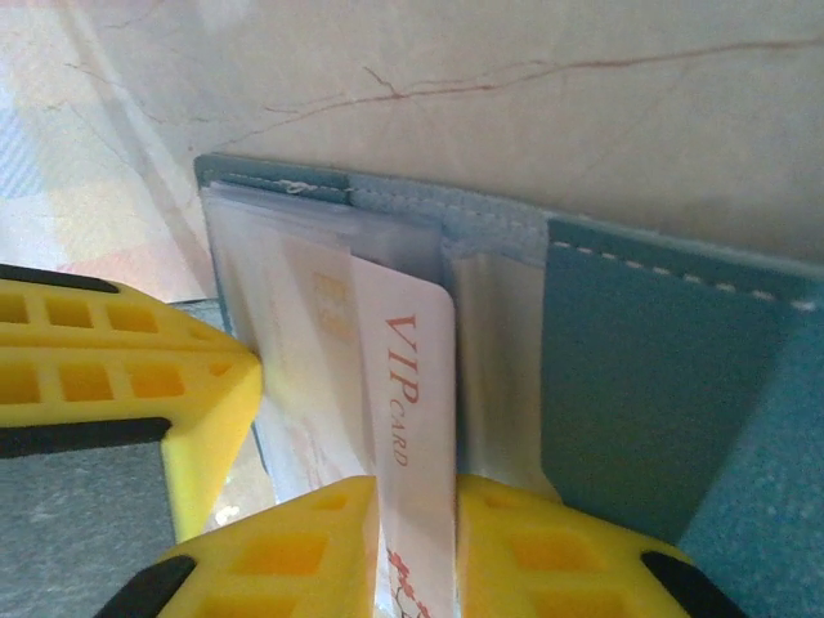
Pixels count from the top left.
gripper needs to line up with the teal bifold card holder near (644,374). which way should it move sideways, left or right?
right
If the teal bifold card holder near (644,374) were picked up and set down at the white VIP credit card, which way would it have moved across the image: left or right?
left
